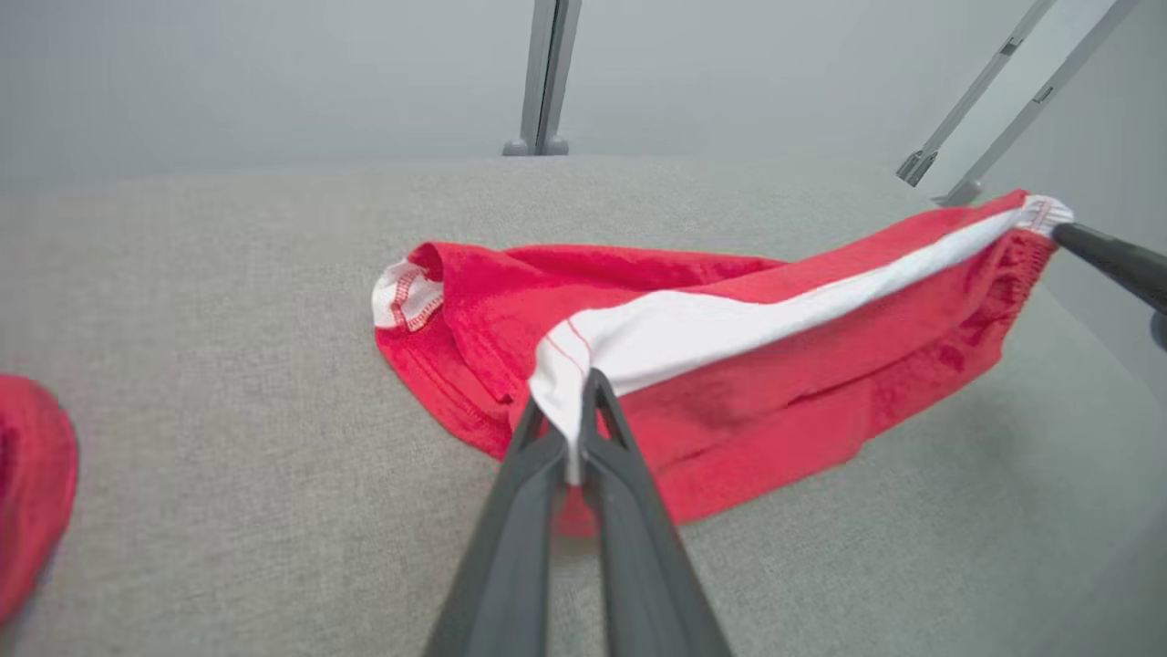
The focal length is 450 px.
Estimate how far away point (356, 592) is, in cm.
17.3
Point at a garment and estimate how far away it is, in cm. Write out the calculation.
Location: (484, 325)
Opposite edges: (721, 255), (743, 501)
Size in the image = sqrt((743 - 721)^2 + (501 - 255)^2) = 247 px
Actual size: about 14.9 cm
Depth = focal length * actual size / size in the image = 450 * 14.9 / 247 = 27.1 cm
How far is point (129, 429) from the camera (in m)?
0.192
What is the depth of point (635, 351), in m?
0.122
